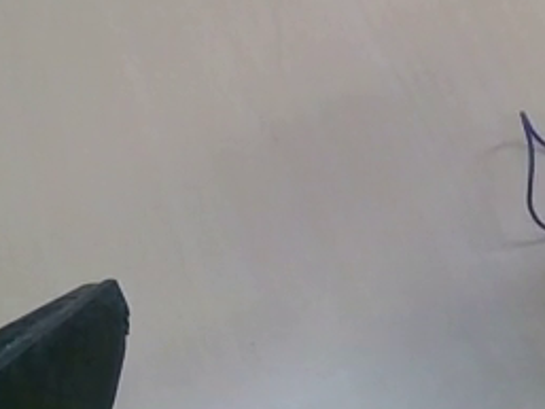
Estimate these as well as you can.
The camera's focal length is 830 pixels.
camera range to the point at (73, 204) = 0.348 m
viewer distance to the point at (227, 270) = 0.329 m
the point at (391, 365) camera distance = 0.307 m
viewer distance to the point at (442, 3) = 0.357 m
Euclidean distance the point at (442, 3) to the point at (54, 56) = 0.170 m
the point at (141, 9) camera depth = 0.376 m
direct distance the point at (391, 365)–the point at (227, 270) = 0.074 m
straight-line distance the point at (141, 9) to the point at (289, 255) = 0.133 m
